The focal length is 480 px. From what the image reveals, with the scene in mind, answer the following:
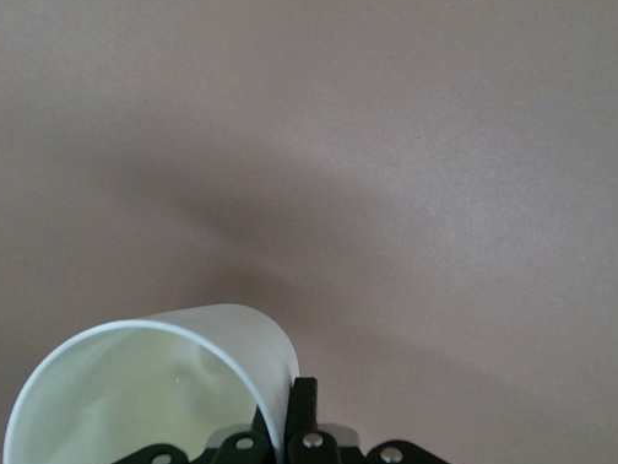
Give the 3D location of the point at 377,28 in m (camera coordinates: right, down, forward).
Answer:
(0.039, -0.117, 0.270)

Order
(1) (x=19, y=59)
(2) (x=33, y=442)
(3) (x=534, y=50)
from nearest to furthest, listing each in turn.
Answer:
1. (2) (x=33, y=442)
2. (3) (x=534, y=50)
3. (1) (x=19, y=59)

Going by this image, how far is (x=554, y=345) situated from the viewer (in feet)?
0.899

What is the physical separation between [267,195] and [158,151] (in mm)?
72

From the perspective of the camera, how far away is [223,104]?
0.282m

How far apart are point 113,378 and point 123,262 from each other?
148 mm

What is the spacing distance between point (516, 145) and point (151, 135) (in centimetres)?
21.5

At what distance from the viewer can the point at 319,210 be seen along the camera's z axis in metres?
0.282

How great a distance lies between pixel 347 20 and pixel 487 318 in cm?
19.2

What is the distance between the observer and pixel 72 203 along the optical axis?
0.975 feet

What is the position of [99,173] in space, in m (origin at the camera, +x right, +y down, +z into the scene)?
(-0.129, -0.036, 0.294)

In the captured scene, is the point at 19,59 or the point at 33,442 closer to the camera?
the point at 33,442

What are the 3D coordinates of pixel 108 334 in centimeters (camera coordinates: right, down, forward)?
(-5.9, 3.0, 14.0)

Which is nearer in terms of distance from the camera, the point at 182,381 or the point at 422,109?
the point at 182,381

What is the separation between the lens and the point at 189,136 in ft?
0.939

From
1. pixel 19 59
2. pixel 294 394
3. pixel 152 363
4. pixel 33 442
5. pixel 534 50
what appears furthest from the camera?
pixel 19 59

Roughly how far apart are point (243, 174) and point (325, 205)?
0.172ft

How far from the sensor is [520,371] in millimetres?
277

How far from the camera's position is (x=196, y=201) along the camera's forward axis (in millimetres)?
289

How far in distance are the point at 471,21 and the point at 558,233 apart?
5.16 inches

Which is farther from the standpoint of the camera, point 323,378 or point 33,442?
point 323,378

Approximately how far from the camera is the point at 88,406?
149 mm

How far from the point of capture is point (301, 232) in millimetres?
284
